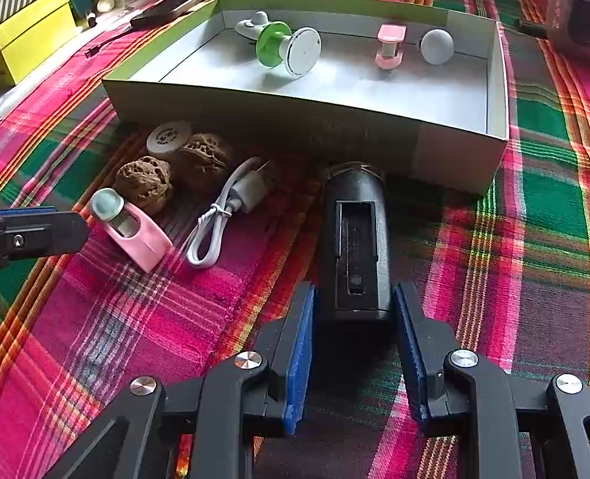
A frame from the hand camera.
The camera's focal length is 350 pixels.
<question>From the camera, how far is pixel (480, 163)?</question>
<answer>5.1 in.</answer>
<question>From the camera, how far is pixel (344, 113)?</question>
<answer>5.5 in.</answer>
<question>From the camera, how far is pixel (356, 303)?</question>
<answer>4.3 in.</answer>
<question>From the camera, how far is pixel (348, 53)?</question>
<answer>8.9 in.</answer>
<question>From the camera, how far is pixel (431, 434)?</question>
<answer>2.6 in.</answer>
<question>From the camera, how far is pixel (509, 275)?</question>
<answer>4.8 in.</answer>
